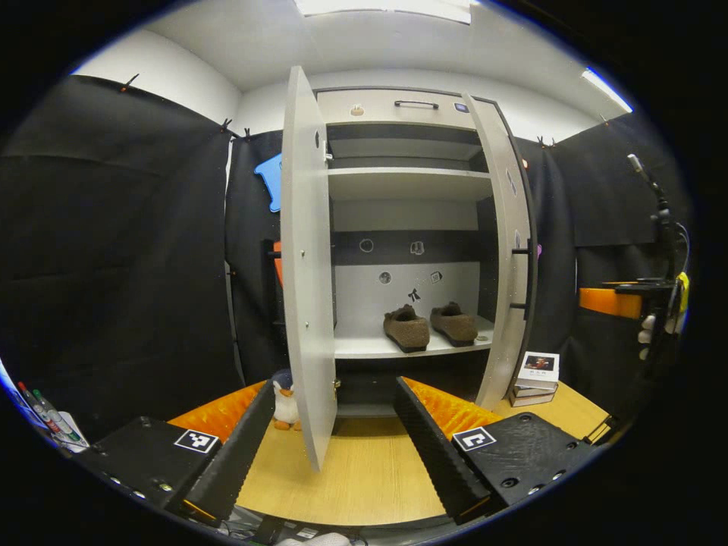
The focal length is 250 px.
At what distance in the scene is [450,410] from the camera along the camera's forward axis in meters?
0.107

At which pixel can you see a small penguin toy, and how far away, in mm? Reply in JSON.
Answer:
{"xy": [283, 398], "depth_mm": 568}

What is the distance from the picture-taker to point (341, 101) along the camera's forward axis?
0.478m

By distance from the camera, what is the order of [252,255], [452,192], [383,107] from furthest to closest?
[252,255], [452,192], [383,107]

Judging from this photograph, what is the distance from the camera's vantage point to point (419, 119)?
1.590 ft

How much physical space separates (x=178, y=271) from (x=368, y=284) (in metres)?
0.696

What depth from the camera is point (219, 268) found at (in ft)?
3.099

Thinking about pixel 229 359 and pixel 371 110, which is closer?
pixel 371 110

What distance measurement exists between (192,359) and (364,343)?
708mm

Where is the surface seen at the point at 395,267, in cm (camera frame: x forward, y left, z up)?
(76.7, -10.1, 2.1)

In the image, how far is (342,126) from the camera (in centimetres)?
50.4

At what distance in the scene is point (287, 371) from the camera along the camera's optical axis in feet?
2.055

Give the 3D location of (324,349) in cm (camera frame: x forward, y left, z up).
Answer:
(39.3, 6.5, -15.0)

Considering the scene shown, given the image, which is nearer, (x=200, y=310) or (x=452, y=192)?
(x=452, y=192)

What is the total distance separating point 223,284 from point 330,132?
33.38 inches

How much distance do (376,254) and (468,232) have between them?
1.084 feet

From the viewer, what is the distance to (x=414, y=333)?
51.1cm

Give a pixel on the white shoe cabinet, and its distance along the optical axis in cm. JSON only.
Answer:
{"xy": [407, 176], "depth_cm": 51.8}

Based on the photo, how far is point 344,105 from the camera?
0.479m
